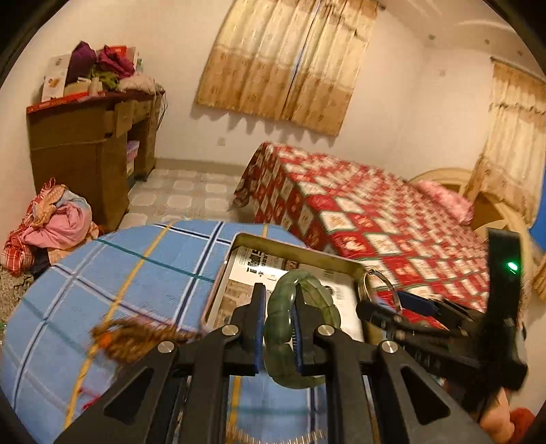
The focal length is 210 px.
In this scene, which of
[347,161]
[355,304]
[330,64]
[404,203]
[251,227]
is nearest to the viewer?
[355,304]

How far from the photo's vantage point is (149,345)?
15.5 cm

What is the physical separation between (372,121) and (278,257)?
2481 mm

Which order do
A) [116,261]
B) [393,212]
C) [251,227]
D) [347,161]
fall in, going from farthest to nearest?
1. [347,161]
2. [393,212]
3. [251,227]
4. [116,261]

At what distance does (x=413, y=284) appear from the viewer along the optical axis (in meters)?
0.38

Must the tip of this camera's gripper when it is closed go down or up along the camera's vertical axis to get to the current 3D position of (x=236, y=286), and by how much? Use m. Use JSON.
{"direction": "down", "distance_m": 0.032}

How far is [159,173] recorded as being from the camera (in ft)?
5.73

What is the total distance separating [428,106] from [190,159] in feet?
9.50

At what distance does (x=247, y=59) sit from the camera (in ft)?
4.51

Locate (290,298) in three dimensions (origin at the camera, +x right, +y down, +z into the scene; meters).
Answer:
(0.008, 0.033, 0.108)

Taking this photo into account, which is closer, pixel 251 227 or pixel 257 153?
pixel 251 227

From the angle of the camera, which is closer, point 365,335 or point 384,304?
point 365,335

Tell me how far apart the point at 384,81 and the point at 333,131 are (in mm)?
986

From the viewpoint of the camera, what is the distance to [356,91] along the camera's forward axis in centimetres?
177.9

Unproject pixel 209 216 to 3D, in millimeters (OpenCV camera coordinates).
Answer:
(-471, -135, 1441)

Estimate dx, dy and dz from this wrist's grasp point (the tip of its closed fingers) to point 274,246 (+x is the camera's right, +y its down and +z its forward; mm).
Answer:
(-1, -19, 167)

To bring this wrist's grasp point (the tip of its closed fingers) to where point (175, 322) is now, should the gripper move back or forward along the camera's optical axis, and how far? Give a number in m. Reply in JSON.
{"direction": "forward", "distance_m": 0.071}

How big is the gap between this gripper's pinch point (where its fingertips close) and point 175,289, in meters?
0.16

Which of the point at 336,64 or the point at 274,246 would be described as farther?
the point at 336,64

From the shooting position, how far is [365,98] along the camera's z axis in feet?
6.04

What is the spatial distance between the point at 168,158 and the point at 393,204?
1.99m

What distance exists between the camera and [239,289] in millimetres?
263

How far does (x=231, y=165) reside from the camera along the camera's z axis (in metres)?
2.06

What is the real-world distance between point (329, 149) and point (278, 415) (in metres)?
2.43

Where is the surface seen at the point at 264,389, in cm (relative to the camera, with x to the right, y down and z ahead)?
(-1.0, 15.5, 17.0)

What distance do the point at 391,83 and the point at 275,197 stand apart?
232.4 centimetres

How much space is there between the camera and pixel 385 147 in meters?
2.28
